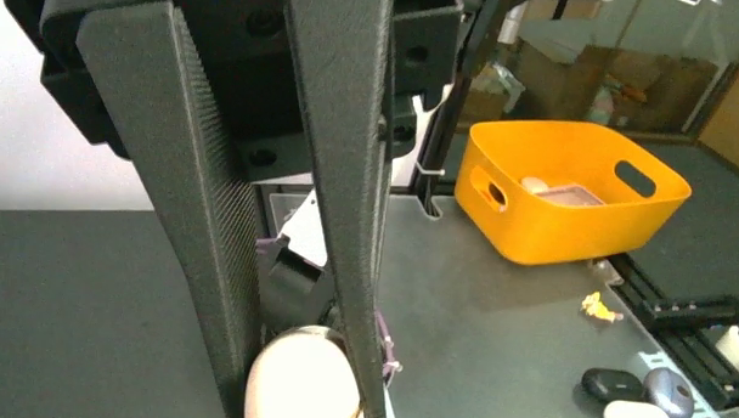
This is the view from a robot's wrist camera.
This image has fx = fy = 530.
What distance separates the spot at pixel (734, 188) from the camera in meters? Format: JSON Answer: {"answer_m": 3.189}
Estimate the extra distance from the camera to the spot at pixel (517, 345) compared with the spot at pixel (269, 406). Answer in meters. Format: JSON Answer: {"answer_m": 0.520}
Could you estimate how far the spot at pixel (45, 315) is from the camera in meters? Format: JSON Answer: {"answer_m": 0.507}
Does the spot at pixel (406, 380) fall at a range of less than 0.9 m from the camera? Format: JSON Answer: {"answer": true}
